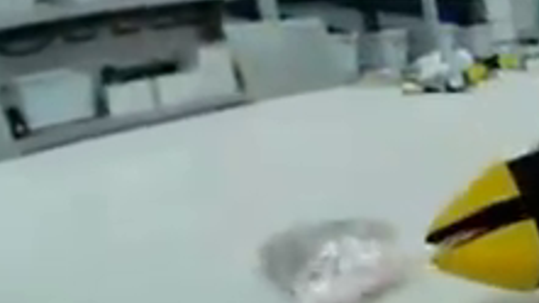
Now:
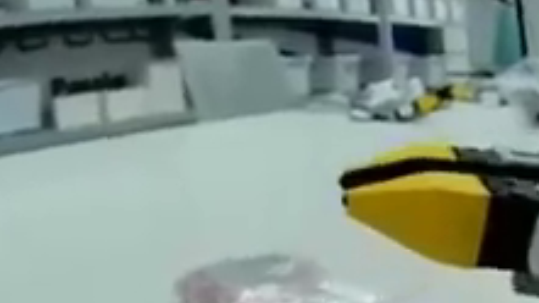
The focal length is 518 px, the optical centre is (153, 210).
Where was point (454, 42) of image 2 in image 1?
[498, 10]
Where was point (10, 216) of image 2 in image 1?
[79, 201]
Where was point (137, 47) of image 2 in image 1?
[185, 31]
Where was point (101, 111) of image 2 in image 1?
[153, 96]
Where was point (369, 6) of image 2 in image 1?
out of view
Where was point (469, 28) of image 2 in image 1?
out of view
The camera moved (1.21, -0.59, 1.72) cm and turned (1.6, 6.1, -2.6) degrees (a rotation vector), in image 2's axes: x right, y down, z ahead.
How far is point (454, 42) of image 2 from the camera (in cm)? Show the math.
Match in image 1: (498, 10)
Lens distortion: too large to triangulate
Depth ≈ 371.8 cm
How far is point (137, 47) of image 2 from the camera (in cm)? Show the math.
Match in image 1: (185, 31)
Lens distortion: too large to triangulate
Depth ≈ 323.0 cm
